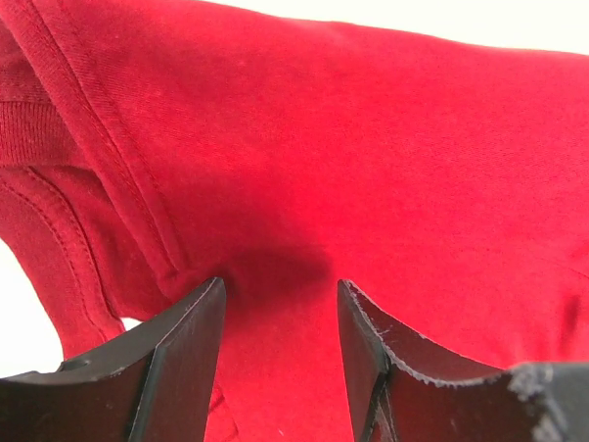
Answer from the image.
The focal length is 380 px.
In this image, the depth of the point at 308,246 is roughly 15.4 cm.
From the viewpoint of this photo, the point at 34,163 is 12.4 cm away.
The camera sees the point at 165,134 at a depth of 12.5 cm.
